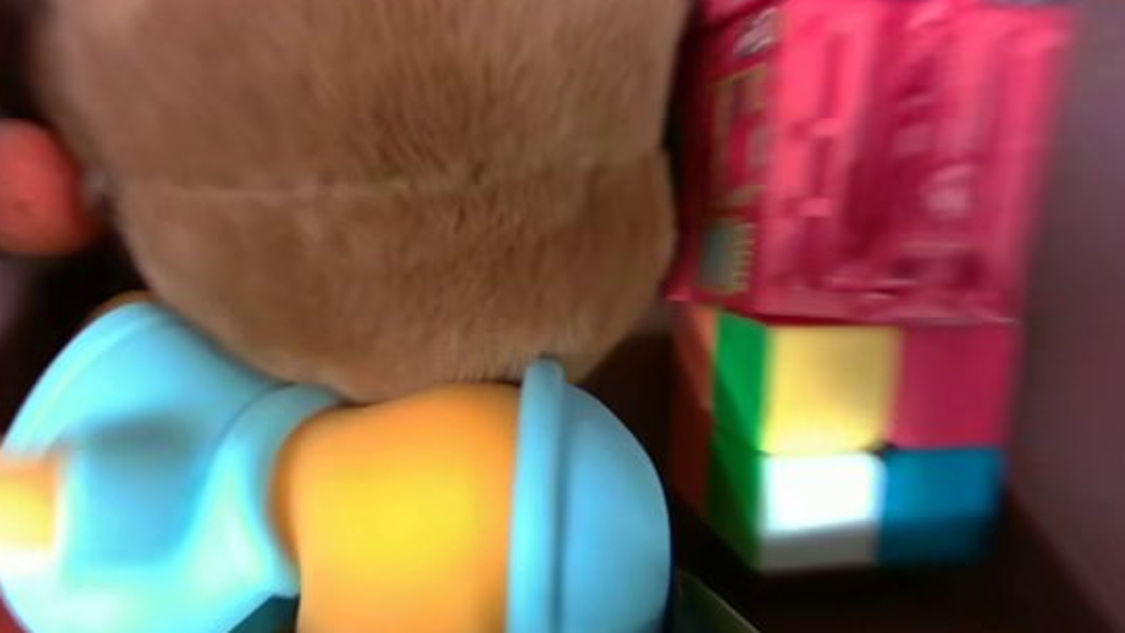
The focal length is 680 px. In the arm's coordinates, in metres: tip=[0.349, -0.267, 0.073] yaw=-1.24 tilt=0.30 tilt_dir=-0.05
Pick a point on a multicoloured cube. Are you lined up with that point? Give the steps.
Multicoloured cube: pixel (854, 443)
Going straight down, the gripper lands at: (494, 598)
Error right in the image: about 0.069 m
Error up in the image: about 0.013 m
Image right, in the arm's axes = (cos(yaw), sin(yaw)) = (cos(-1.24), sin(-1.24)) = (0.325, -0.946)
Image up, in the arm's axes = (-sin(yaw), cos(yaw)) = (0.946, 0.325)
Move = error right * image right + error up * image up = 0.069 * (0.325, -0.946) + 0.013 * (0.946, 0.325) = (0.035, -0.061) m
New position = tip + move = (0.349, -0.267) + (0.035, -0.061) = (0.384, -0.328) m
Distance to move = sqrt(0.035^2 + (-0.061)^2) = 0.070 m
Lined up (within 0.02 m)? 0.070 >= 0.02, so no
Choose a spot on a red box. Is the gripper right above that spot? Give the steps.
Red box: pixel (864, 152)
Going straight down, the gripper lands at: (494, 598)
Error right in the image: about 0.056 m
Error up in the image: about 0.063 m
Image right, in the arm's axes = (cos(yaw), sin(yaw)) = (cos(-1.24), sin(-1.24)) = (0.325, -0.946)
Image up, in the arm's axes = (-sin(yaw), cos(yaw)) = (0.946, 0.325)
Move = error right * image right + error up * image up = 0.056 * (0.325, -0.946) + 0.063 * (0.946, 0.325) = (0.078, -0.033) m
New position = tip + move = (0.349, -0.267) + (0.078, -0.033) = (0.427, -0.300) m
Distance to move = sqrt(0.078^2 + (-0.033)^2) = 0.085 m
Lined up (within 0.02 m)? 0.085 >= 0.02, so no
